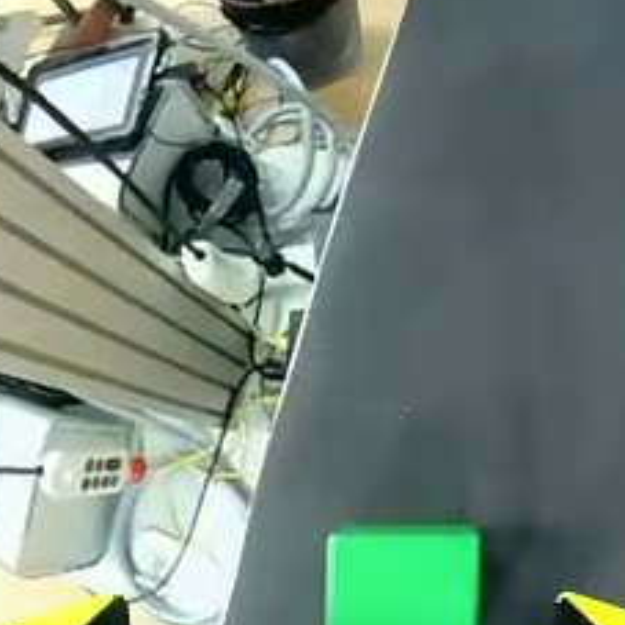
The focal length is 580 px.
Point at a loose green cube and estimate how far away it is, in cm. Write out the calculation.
Pixel: (400, 604)
Edge pixels: (326, 605), (480, 605)
Apparent span = 480 - 326 = 154 px
Real span ≈ 2.9 cm
Depth = focal length * real span / apparent span = 580 * 2.9 / 154 = 10.9 cm
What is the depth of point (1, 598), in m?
0.96
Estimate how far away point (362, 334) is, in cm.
14.4
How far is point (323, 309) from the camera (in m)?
0.15
